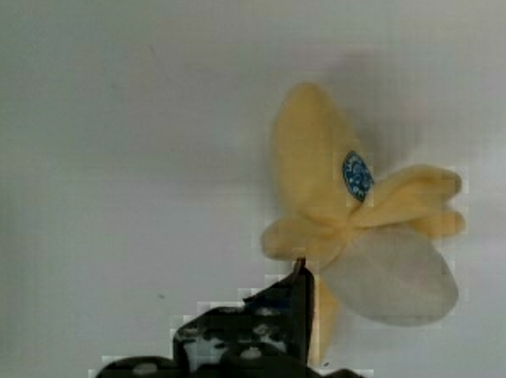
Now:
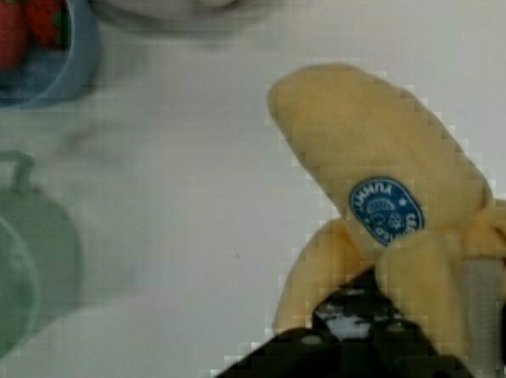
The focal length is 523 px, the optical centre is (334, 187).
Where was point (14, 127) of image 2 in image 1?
out of view
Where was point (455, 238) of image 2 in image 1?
moved
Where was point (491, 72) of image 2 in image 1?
out of view
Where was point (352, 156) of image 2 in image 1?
moved
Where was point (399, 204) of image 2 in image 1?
moved
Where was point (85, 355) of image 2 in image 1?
out of view
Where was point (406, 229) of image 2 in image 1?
moved
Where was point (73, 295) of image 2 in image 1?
out of view
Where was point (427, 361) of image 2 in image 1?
on the gripper
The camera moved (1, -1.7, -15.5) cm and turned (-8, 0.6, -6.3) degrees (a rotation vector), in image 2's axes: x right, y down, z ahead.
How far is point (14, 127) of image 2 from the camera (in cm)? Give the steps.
Same point in image 1: out of view, so can't triangulate
Depth by eye: about 41.3 cm
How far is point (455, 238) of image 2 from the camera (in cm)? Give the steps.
Same point in image 1: it moved, so can't triangulate
Depth by eye: about 14.7 cm
